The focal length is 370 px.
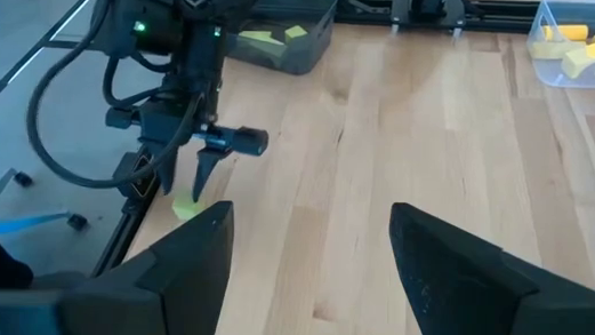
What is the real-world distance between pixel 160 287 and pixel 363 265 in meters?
0.392

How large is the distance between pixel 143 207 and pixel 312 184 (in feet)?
0.739

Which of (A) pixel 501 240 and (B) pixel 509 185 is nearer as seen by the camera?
(A) pixel 501 240

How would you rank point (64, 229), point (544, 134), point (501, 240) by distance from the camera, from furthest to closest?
point (64, 229)
point (544, 134)
point (501, 240)

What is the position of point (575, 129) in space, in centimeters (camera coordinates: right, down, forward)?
(38.5, -5.2, 54.1)

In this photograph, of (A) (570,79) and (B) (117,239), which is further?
(A) (570,79)

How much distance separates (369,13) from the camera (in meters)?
0.695

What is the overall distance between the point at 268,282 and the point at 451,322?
1.186 feet

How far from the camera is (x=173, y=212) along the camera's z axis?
18.86 inches

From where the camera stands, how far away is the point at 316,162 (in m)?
0.521

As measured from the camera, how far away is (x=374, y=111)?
0.577m

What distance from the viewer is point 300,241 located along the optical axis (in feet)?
1.477

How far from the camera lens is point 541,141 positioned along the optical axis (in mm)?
531

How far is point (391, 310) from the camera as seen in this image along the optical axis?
40.2cm

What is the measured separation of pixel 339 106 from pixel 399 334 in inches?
13.03

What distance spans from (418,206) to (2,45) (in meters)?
2.501

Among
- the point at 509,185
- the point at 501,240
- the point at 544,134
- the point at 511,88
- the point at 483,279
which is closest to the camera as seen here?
the point at 483,279

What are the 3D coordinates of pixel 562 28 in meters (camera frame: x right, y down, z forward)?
(0.420, -0.221, 0.614)

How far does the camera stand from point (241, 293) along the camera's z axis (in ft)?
1.356

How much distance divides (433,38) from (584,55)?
0.718ft

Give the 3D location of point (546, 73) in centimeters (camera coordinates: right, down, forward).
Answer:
(38.2, -14.4, 59.5)

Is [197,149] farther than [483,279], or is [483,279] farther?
[197,149]

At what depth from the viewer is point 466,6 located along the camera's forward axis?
0.692 metres
